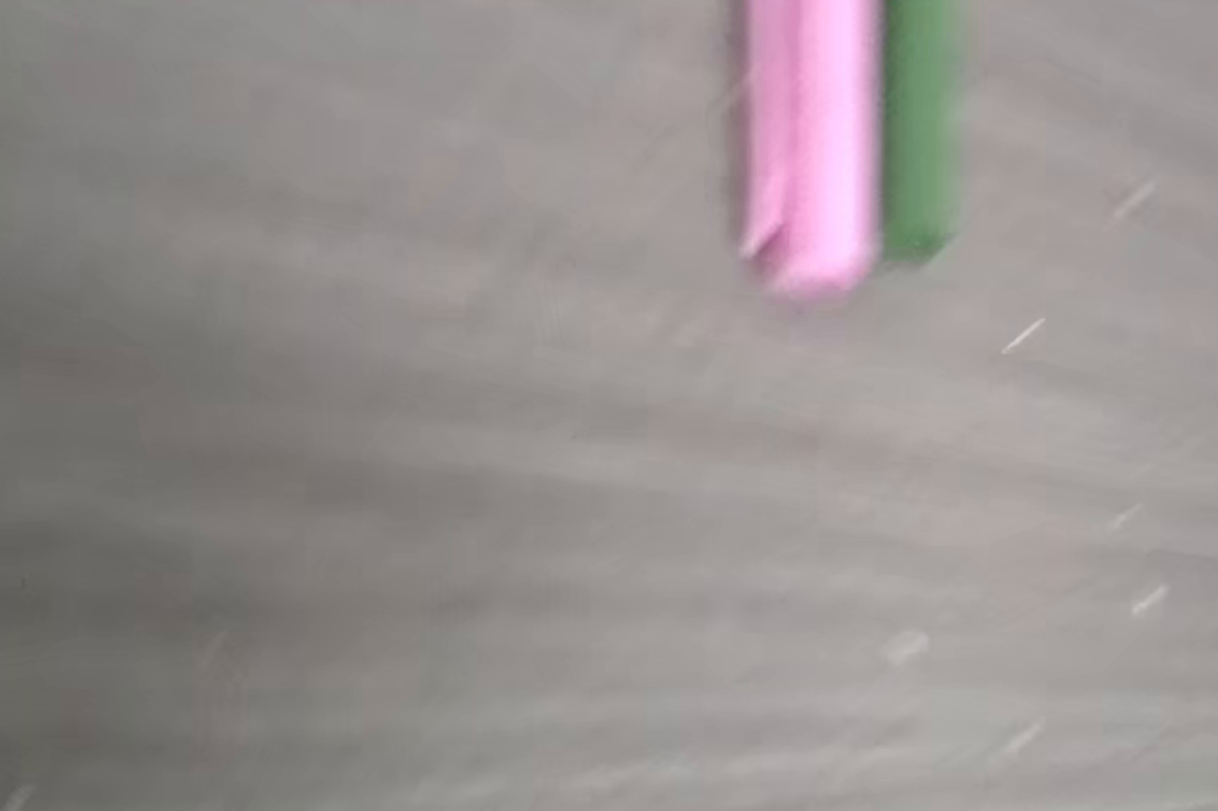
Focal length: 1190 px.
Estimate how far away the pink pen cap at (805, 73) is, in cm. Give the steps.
Real size ≈ 1.9 cm
Opposite edges: (747, 73), (879, 73)
Size in pixels = 879 - 747 = 132 px
Depth = focal length · real size / size in pixels = 1190 · 1.9 / 132 = 17.1 cm
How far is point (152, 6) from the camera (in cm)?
13.1
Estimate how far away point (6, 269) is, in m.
0.121
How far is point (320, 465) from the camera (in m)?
0.137
